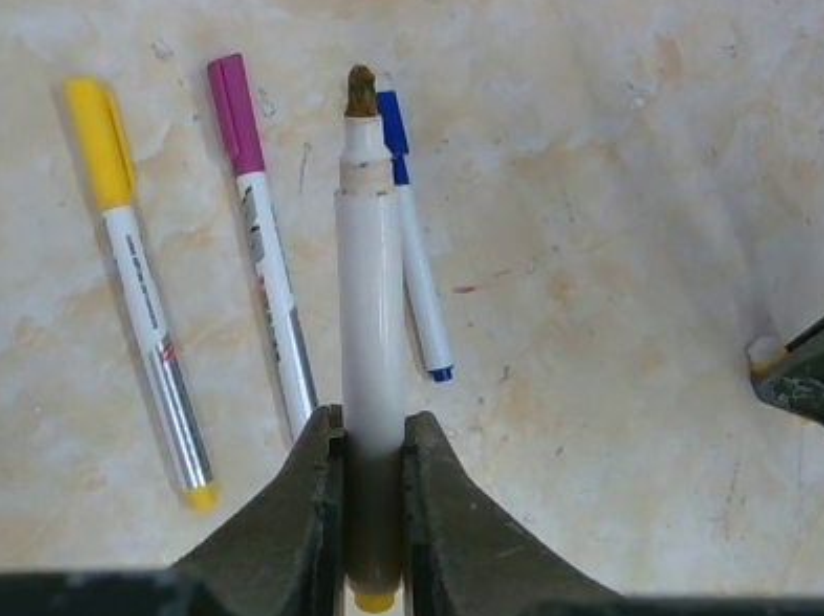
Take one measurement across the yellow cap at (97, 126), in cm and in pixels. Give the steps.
Physical size ~ 4.2 cm
Endpoints: (84, 78), (121, 207)
Size in pixels = sqrt((121 - 84)**2 + (207 - 78)**2) = 134 px
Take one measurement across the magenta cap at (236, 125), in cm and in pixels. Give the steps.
Physical size ~ 3.8 cm
Endpoints: (223, 58), (247, 173)
Size in pixels = sqrt((247 - 223)**2 + (173 - 58)**2) = 117 px
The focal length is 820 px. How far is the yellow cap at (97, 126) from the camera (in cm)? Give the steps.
Distance from the camera = focal length * physical size / size in pixels = 820 * 4.2 / 134 = 25.7 cm
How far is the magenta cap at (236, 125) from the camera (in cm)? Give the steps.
Distance from the camera = focal length * physical size / size in pixels = 820 * 3.8 / 117 = 26.6 cm
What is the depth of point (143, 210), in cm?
26.8
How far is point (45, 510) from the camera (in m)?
0.25
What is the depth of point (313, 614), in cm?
8.0
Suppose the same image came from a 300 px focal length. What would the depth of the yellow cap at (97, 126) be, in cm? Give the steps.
Distance from the camera = focal length * physical size / size in pixels = 300 * 4.2 / 134 = 9.4 cm
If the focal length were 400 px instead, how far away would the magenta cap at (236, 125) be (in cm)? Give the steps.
Distance from the camera = focal length * physical size / size in pixels = 400 * 3.8 / 117 = 13.0 cm
